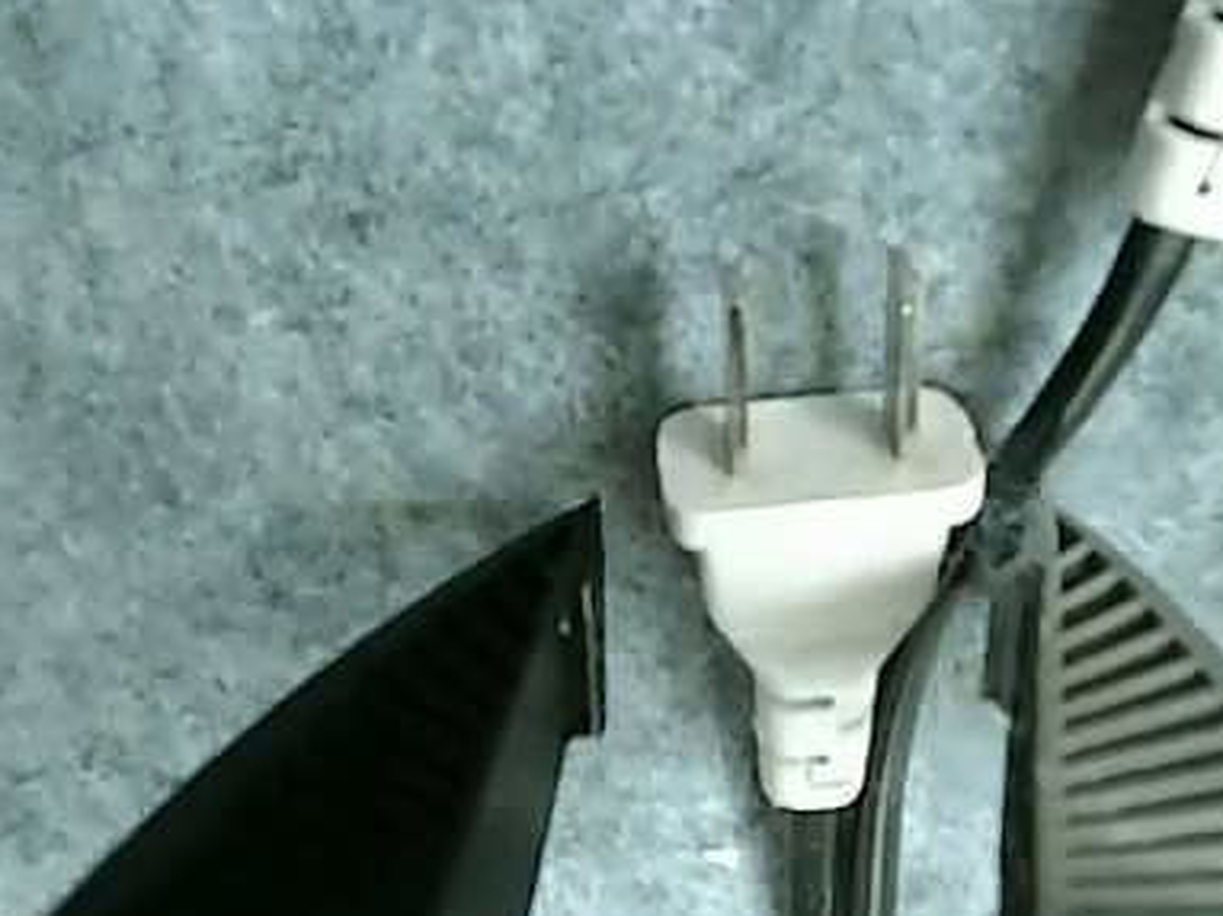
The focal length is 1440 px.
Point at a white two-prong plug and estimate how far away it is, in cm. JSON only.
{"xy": [814, 504], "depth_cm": 10.9}
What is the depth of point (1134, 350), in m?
0.116
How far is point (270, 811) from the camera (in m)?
0.093
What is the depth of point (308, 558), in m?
0.127
